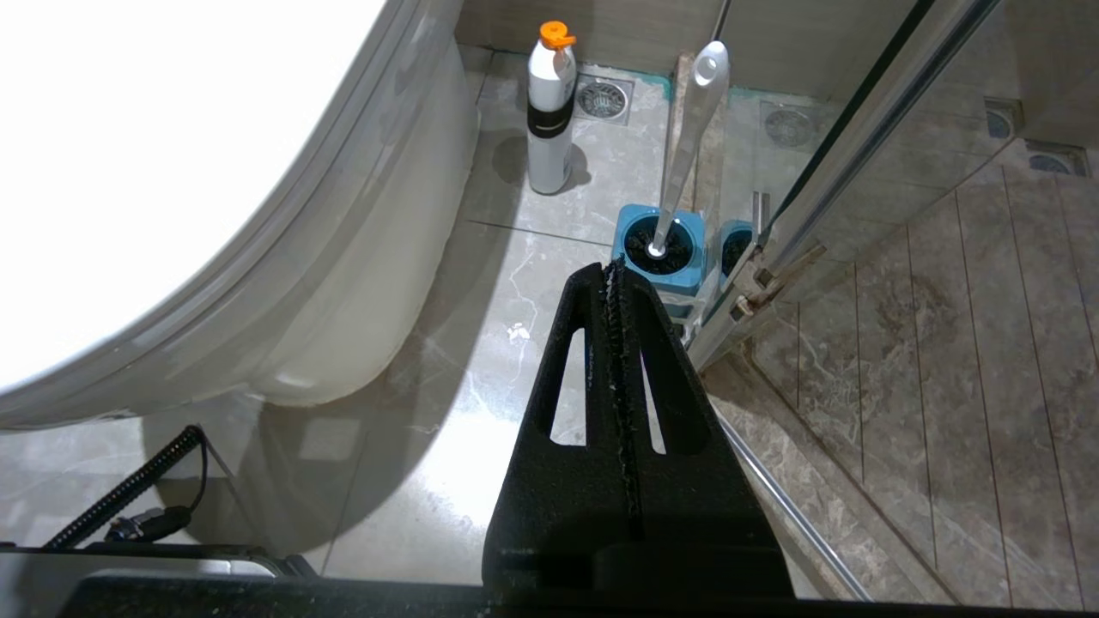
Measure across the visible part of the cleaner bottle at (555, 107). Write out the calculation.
Physical size ≈ 5.8 cm
Endpoints: (528, 107), (573, 108)
Size in the image = √((573 − 528)² + (108 − 107)²) = 45 px
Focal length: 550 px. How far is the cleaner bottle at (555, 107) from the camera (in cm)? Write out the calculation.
Distance from the camera = focal length × physical size ÷ size in the image = 550 × 5.8 ÷ 45 = 70.9 cm
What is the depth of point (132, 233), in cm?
31.1
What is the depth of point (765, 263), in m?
0.420
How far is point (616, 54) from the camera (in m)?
0.936
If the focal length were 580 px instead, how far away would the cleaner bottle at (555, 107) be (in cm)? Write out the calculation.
Distance from the camera = focal length × physical size ÷ size in the image = 580 × 5.8 ÷ 45 = 74.8 cm
